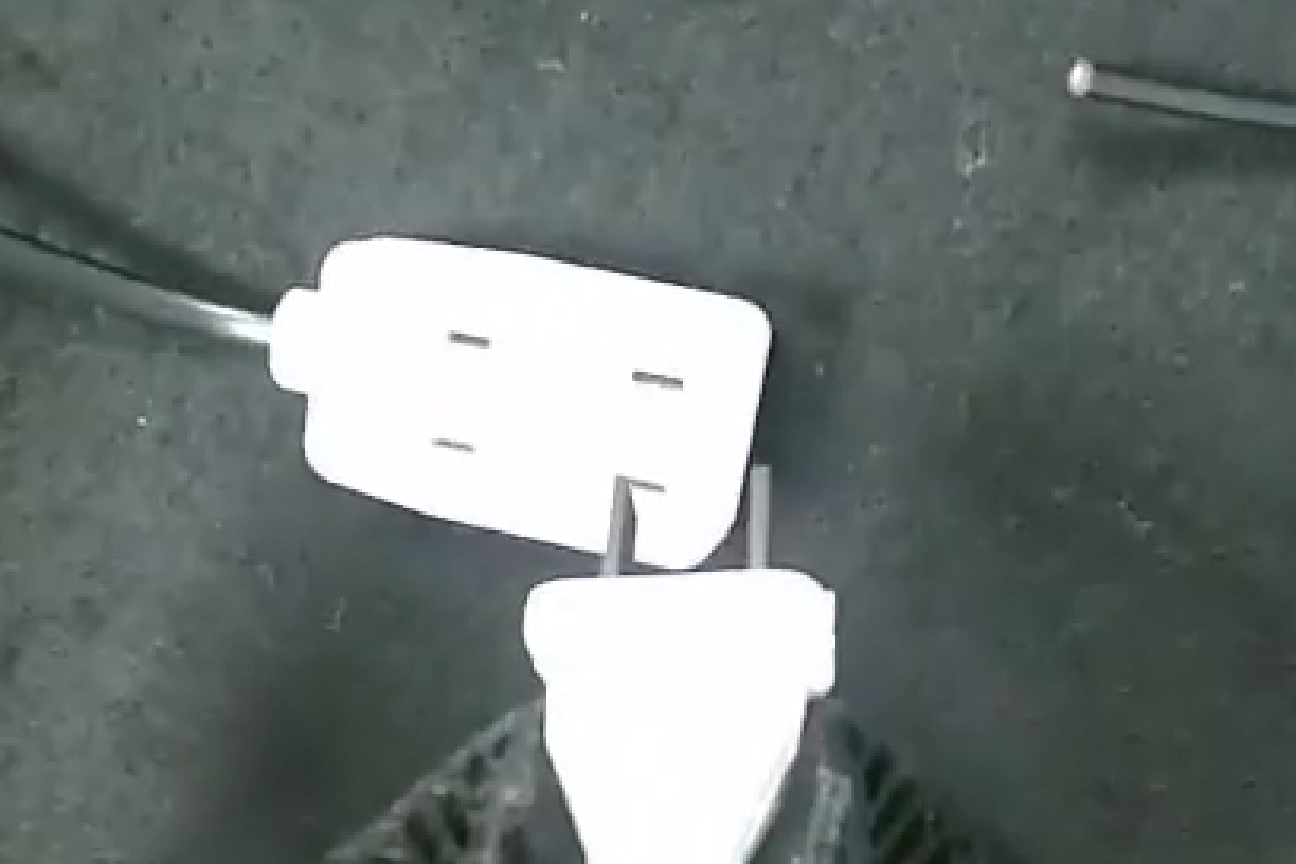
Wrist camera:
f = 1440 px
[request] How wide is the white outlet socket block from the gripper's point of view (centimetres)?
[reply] 3.1 centimetres wide.
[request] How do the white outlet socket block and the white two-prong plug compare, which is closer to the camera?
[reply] Closer: the white two-prong plug
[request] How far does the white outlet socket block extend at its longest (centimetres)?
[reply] My estimate is 5.7 centimetres.
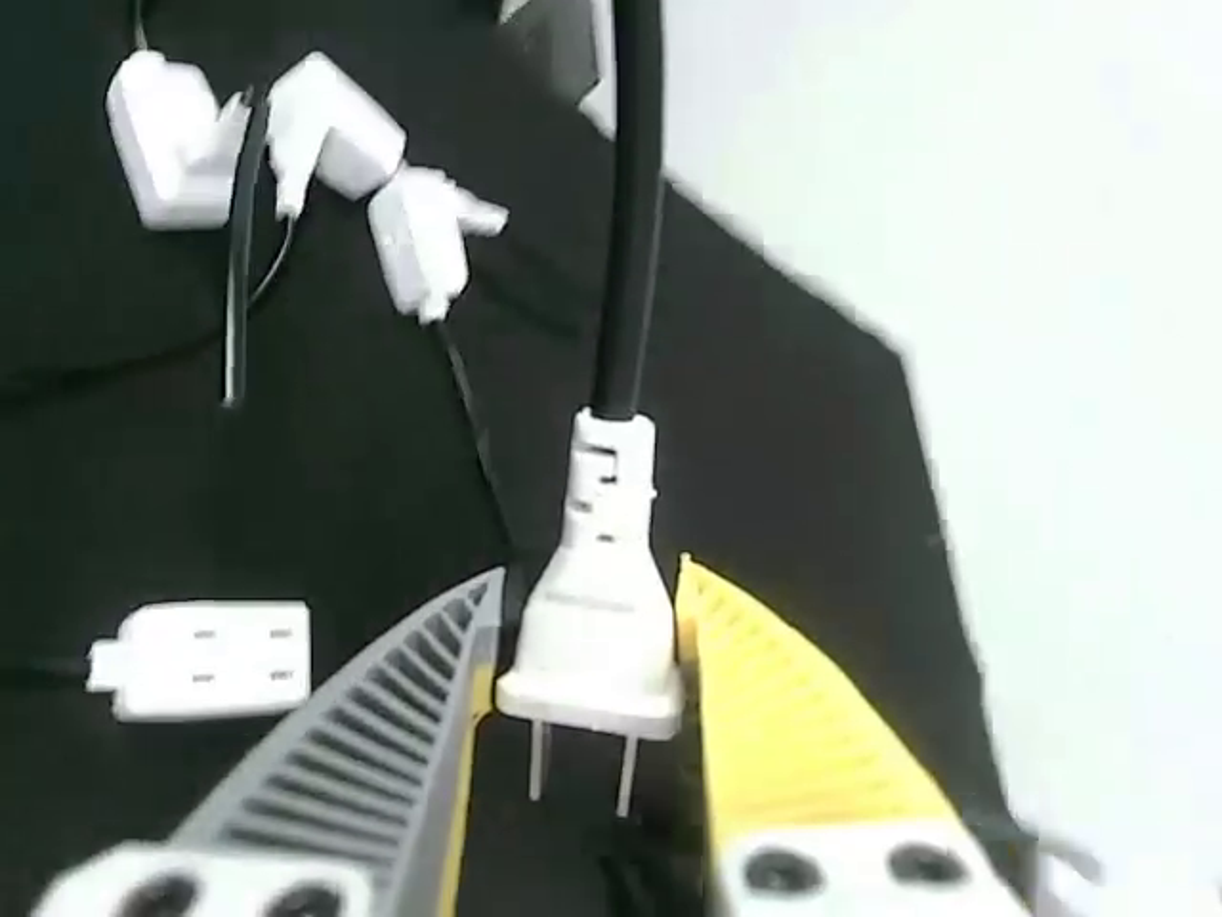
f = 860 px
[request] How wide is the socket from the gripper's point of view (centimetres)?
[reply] 3.3 centimetres wide.
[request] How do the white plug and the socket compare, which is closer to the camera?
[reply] Closer: the white plug
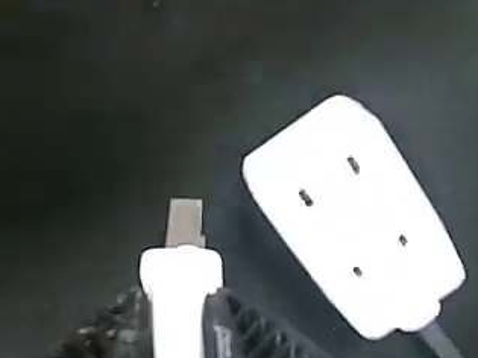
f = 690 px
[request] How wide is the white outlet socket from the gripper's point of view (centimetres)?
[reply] 3.2 centimetres wide.
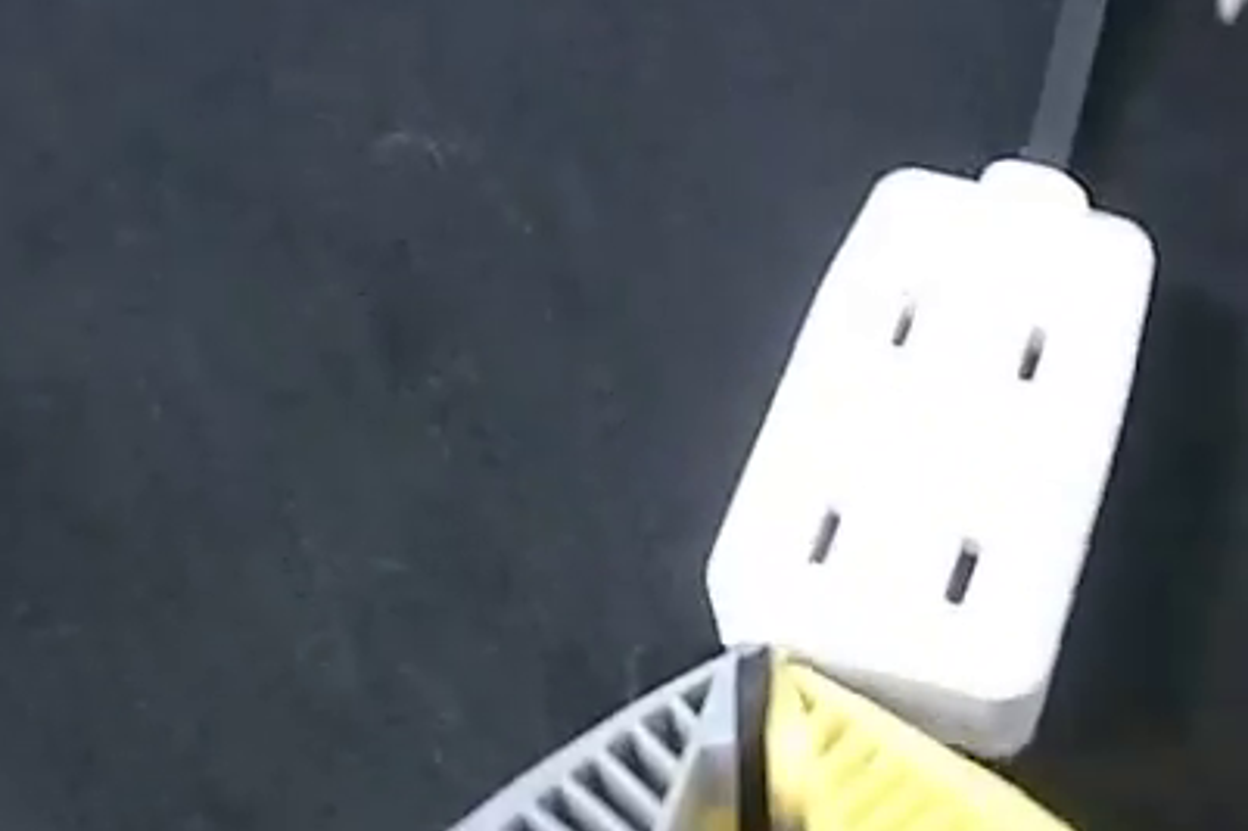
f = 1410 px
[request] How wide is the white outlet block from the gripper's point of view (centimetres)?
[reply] 3.3 centimetres wide.
